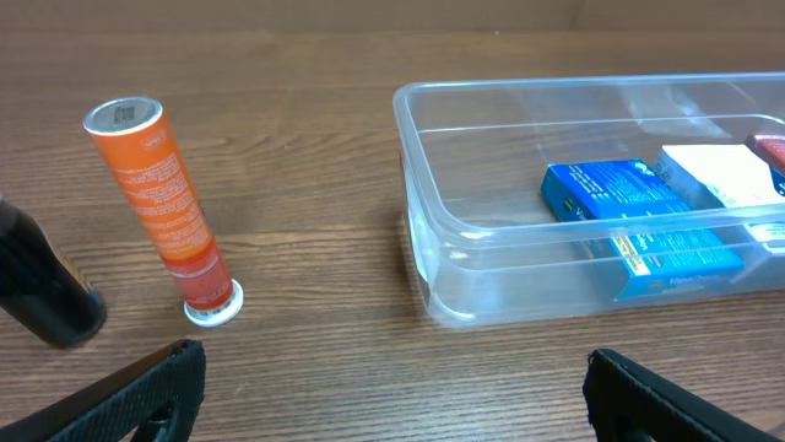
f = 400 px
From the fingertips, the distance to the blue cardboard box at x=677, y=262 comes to 0.209 m.
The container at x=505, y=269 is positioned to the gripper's right.
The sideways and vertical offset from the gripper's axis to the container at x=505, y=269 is 0.056 m to the right and 0.036 m down.
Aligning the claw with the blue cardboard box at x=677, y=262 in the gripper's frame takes 0.162 m to the right and 0.047 m down.
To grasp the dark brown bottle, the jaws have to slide left.
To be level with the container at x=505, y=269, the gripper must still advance 0.097 m.
